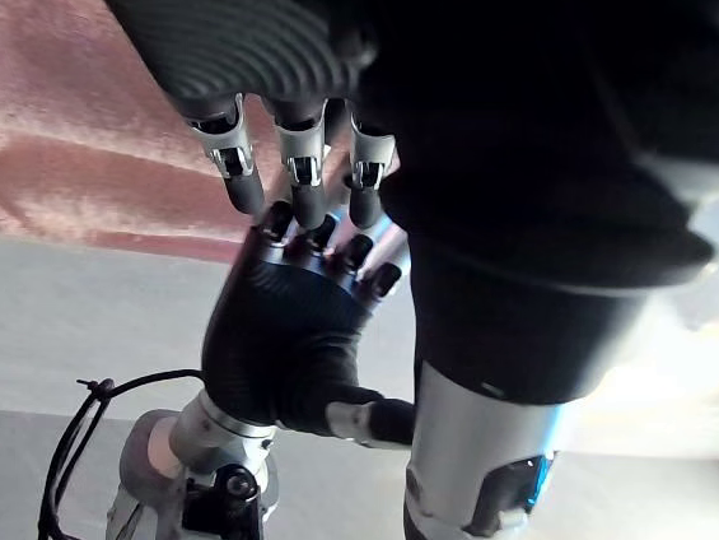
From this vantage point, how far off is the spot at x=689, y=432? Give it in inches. It's roughly 38.6 in from the lens.
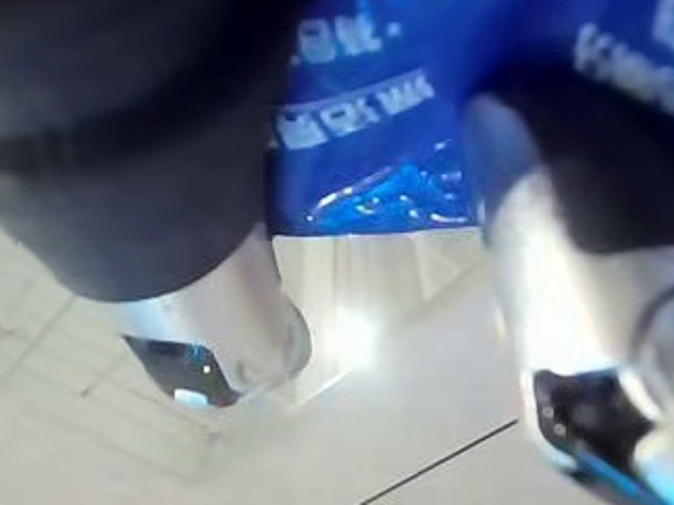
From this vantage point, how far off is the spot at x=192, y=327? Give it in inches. It's roughly 4.2 in from the lens.
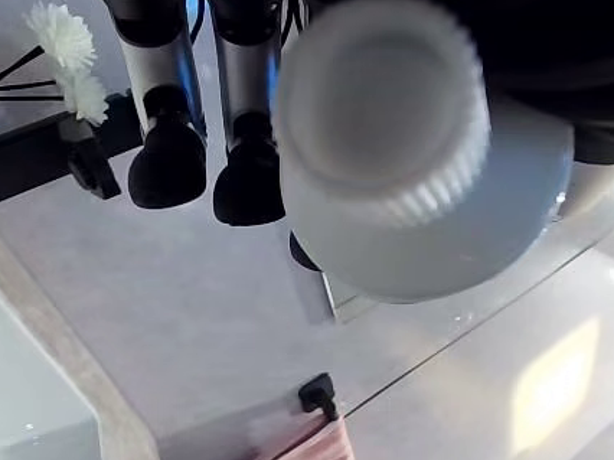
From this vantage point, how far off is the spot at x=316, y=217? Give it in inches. It's roughly 2.8 in from the lens.
